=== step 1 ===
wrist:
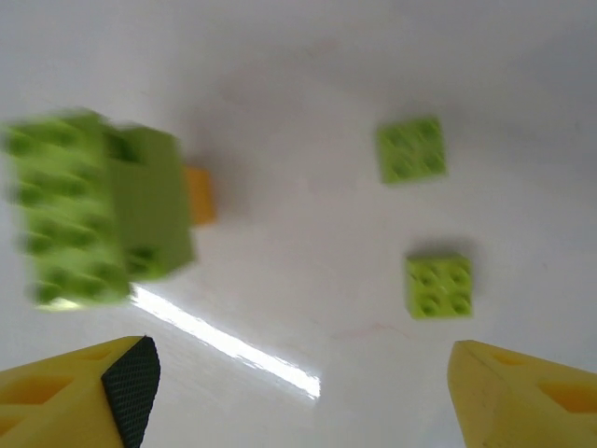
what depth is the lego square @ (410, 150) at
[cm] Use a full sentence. The distance from the camera to the lego square @ (410, 150) is 18.8 cm.
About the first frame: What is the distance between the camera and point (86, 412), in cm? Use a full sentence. Point (86, 412) sits 6.5 cm from the camera.
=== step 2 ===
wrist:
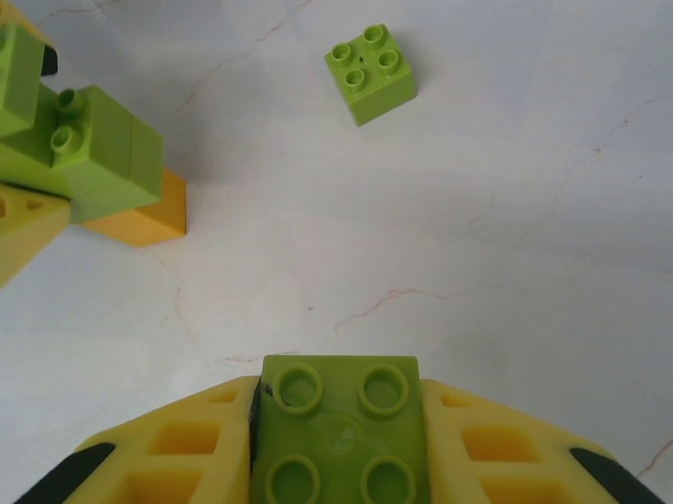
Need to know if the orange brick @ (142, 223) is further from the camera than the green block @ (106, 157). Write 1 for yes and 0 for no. 1
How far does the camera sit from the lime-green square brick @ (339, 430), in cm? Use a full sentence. The z-distance from the camera to the lime-green square brick @ (339, 430) is 7.6 cm.
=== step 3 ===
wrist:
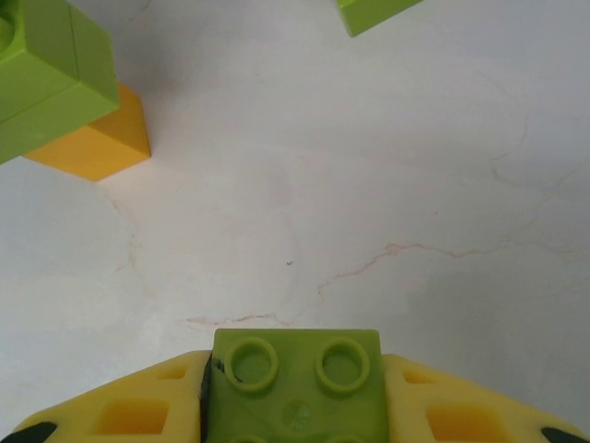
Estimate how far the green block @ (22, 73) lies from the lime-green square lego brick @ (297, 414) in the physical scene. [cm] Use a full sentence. The vector from the lime-green square lego brick @ (297, 414) to the green block @ (22, 73) has a length of 11.7 cm.
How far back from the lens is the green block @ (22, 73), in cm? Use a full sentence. Looking through the camera, the green block @ (22, 73) is about 12.2 cm away.
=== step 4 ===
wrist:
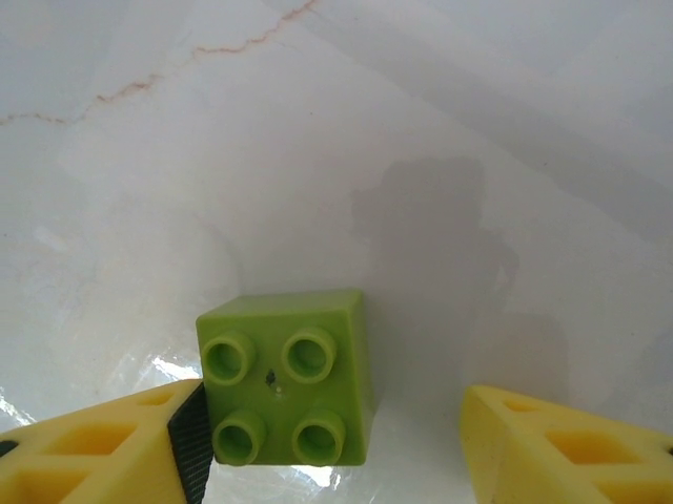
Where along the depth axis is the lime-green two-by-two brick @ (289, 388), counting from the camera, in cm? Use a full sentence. In camera coordinates, the lime-green two-by-two brick @ (289, 388) has a depth of 8.0 cm.
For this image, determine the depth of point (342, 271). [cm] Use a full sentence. Point (342, 271) has a depth from the camera of 9.6 cm.
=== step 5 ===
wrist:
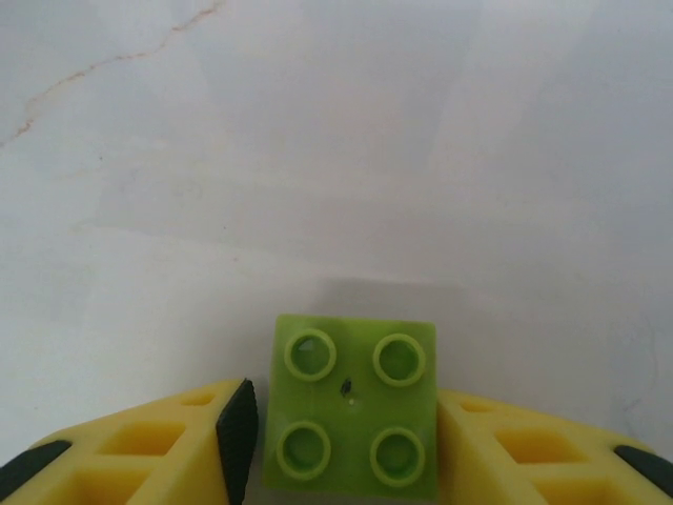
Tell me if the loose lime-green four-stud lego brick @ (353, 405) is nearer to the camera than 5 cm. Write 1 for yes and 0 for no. 0
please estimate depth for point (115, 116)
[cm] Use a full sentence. In this image, the depth of point (115, 116) is roughly 11.7 cm.
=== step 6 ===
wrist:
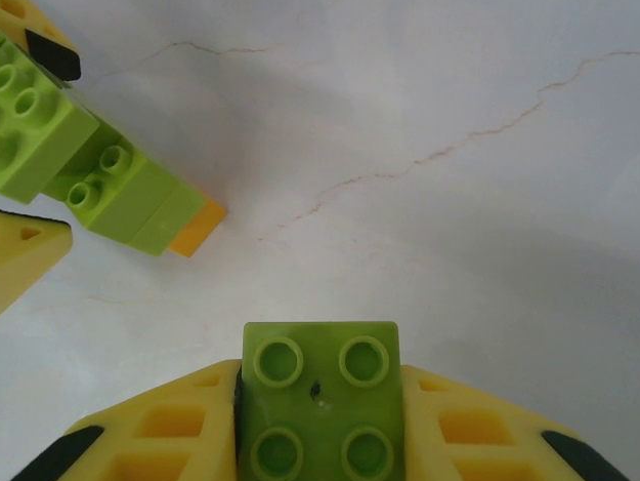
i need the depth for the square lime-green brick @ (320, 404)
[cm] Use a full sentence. Measured from the camera, the square lime-green brick @ (320, 404) is 7.6 cm away.
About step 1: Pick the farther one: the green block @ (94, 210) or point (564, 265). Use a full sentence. Given the green block @ (94, 210) and point (564, 265), the farther one from the lens is point (564, 265).
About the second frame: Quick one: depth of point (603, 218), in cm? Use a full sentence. The estimated depth of point (603, 218) from the camera is 15.9 cm.
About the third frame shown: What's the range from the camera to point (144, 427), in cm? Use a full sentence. Relative to the camera, point (144, 427) sits at a depth of 7.1 cm.
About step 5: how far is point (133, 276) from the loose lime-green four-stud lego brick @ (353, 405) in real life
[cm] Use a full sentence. The Euclidean distance from the loose lime-green four-stud lego brick @ (353, 405) to point (133, 276) measures 6.4 cm.
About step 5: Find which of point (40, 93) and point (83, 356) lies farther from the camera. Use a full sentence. Measured from the camera, the farther of point (40, 93) and point (83, 356) is point (40, 93).
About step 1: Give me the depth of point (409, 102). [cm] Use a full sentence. The z-distance from the camera to point (409, 102) is 20.3 cm.
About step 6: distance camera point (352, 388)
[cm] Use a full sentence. The distance from the camera to point (352, 388) comes out to 7.6 cm.
